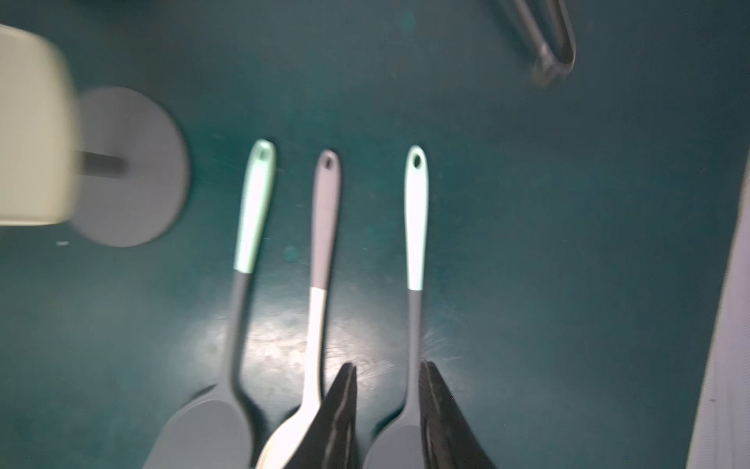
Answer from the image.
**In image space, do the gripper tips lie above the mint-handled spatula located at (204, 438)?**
yes

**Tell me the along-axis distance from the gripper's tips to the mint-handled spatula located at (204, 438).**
about 0.071 m

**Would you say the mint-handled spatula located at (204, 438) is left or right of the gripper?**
left

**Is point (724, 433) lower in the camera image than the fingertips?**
yes

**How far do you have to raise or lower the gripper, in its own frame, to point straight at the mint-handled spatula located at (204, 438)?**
down by 0.179 m

